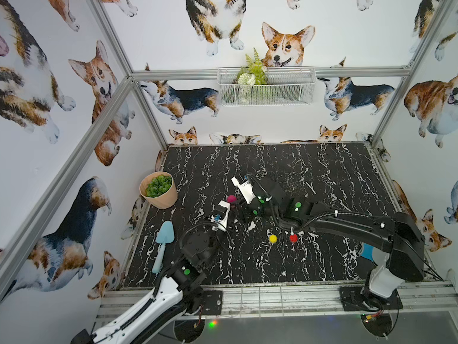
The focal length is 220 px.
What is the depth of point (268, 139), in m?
1.28
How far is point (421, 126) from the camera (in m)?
0.93
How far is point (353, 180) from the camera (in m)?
1.08
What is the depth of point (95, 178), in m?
0.73
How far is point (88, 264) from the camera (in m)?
0.70
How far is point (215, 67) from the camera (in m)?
0.91
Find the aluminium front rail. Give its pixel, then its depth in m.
(324, 303), 0.756 m
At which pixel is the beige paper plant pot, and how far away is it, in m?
(163, 201), 0.905 m
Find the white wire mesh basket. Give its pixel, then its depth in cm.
(296, 85), 86.3 cm
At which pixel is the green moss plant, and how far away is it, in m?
(160, 184), 0.927 m
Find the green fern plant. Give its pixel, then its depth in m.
(254, 73), 0.840 m
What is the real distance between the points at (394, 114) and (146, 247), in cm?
128.6
